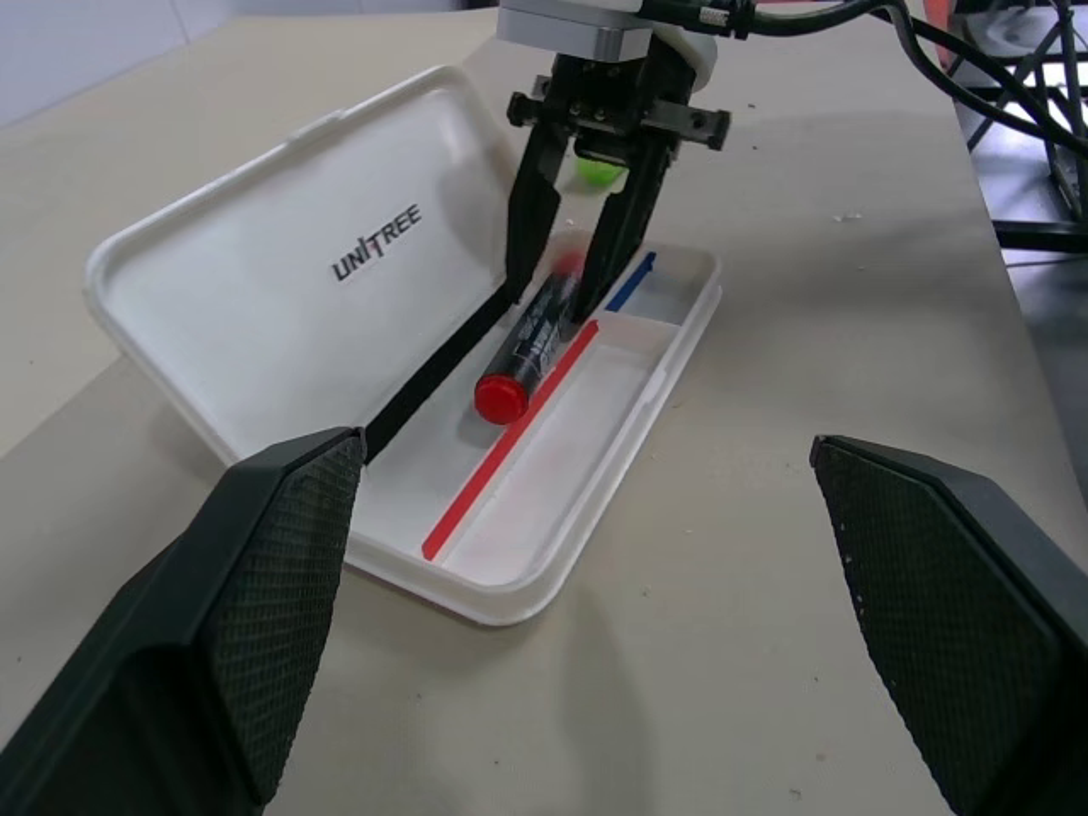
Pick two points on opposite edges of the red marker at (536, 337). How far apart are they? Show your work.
Real span ≈ 1.9 cm
Opposite edges: (515, 325), (557, 349)
Apparent span = √((557 - 515)² + (349 - 325)²) = 48 px
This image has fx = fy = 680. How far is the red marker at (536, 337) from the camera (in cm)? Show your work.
Depth = focal length × real span / apparent span = 680 × 1.9 / 48 = 26.9 cm
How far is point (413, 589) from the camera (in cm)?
20.0
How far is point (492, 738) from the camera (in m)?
0.172
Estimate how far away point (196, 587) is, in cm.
6.0
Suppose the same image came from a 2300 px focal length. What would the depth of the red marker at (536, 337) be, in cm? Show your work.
Depth = focal length × real span / apparent span = 2300 × 1.9 / 48 = 91.0 cm
